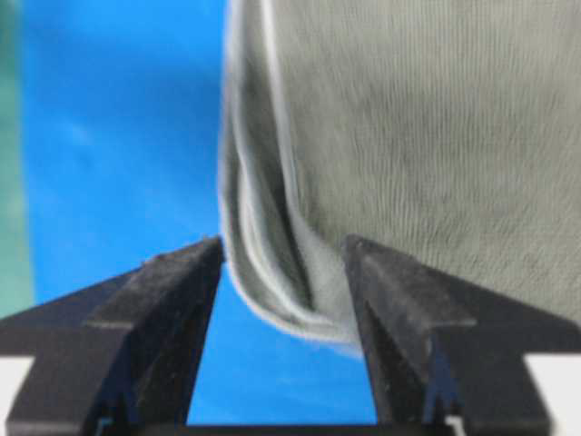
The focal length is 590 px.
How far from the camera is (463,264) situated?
0.712 feet

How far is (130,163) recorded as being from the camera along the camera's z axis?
9.71 inches

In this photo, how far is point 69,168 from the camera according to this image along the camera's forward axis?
0.827 feet

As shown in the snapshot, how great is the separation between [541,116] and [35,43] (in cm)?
20.7

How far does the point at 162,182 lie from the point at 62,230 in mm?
50

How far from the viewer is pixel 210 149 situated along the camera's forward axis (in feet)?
0.787

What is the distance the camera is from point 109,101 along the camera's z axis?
248 mm

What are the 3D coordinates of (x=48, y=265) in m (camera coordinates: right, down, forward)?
(-0.102, 0.017, 0.254)

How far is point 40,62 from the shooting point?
0.253 m

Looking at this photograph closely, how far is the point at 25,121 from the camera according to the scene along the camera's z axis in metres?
0.255

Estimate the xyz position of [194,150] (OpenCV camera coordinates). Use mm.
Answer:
(-38, -31, 241)

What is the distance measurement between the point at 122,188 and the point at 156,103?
0.038m

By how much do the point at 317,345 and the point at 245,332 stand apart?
0.030 metres

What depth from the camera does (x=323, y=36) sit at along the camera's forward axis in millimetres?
215

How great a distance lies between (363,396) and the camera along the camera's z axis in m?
0.228

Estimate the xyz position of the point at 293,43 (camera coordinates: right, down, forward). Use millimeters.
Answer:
(2, -67, 215)

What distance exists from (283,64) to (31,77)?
0.377 ft
